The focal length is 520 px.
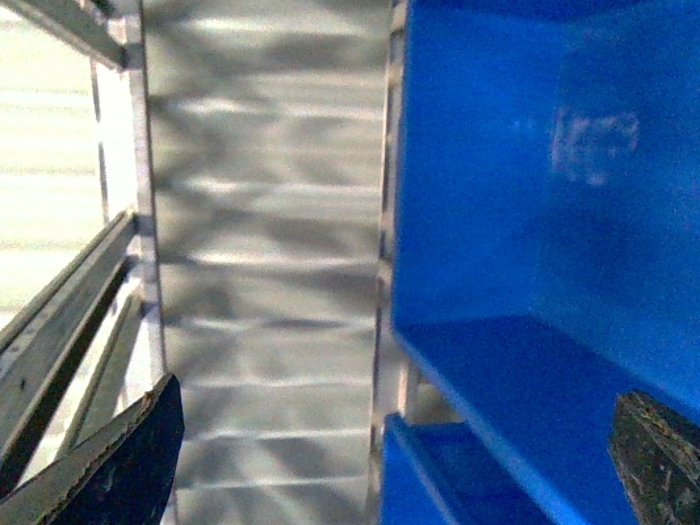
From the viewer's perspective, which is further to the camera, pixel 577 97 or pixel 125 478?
pixel 577 97

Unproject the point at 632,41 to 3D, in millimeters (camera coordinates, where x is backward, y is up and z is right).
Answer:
(-493, 206, 263)

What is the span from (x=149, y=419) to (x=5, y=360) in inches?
15.90

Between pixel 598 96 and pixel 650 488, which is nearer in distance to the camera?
pixel 650 488

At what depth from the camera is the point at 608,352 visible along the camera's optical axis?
1.704 ft

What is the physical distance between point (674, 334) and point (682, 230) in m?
0.089

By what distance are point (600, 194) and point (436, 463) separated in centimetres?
33.0

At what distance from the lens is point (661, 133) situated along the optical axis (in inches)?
18.14

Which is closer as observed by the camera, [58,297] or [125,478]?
[125,478]

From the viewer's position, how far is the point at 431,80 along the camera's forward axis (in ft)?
1.894

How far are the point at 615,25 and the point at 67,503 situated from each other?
0.597 meters

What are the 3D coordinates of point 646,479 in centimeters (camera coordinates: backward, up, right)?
(-9.1, -3.9, 5.3)

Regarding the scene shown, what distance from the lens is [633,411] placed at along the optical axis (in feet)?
0.303

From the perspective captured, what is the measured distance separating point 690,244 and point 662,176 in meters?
0.069

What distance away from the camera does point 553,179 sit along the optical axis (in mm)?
612

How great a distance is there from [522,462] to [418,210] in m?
0.330

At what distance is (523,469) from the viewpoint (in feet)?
1.136

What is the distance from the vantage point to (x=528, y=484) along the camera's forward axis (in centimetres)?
34.0

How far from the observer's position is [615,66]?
20.28 inches

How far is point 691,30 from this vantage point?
0.431m

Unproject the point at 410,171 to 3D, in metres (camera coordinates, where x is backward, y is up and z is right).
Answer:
(-0.600, 0.103, 0.069)
